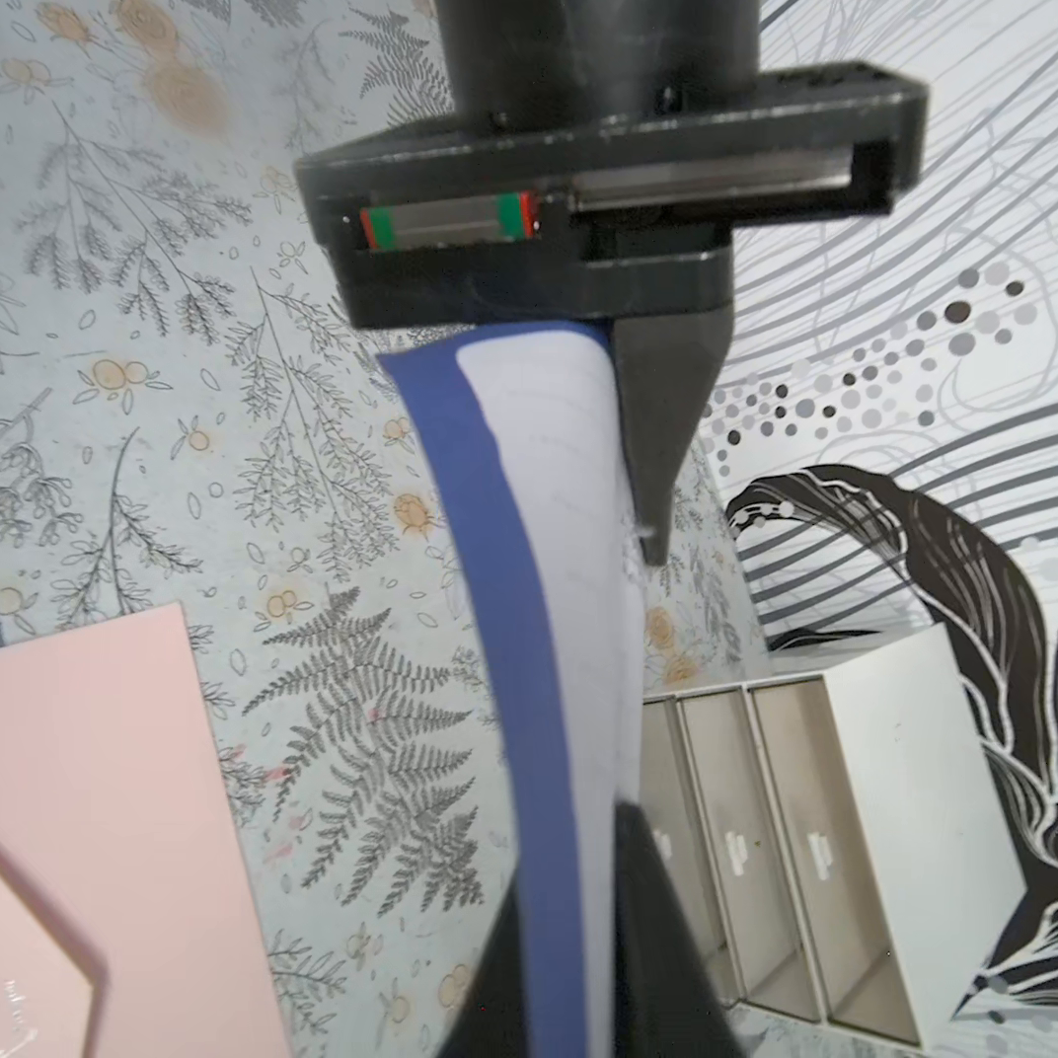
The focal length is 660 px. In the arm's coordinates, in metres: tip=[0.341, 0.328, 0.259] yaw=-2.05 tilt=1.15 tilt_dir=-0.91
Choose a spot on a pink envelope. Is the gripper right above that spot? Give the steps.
Pink envelope: at (27, 903)
Where the gripper would land: (158, 853)
Offset right in the image ≈ -0.035 m
Offset up in the image ≈ -0.015 m
Image right, in the arm's axes = (cos(yaw), sin(yaw)) = (cos(-2.05), sin(-2.05)) = (-0.461, -0.887)
Image up, in the arm's axes = (-sin(yaw), cos(yaw)) = (0.887, -0.461)
Move = offset right × image right + offset up × image up = -0.035 × (-0.461, -0.887) + (-0.015) × (0.887, -0.461) = (0.003, 0.038) m
New position = tip + move = (0.341, 0.328) + (0.003, 0.038) = (0.344, 0.366) m
Distance to move = √(0.003² + 0.038²) = 0.038 m
Lined up (within 0.02 m)? 0.038 ≥ 0.02, so no
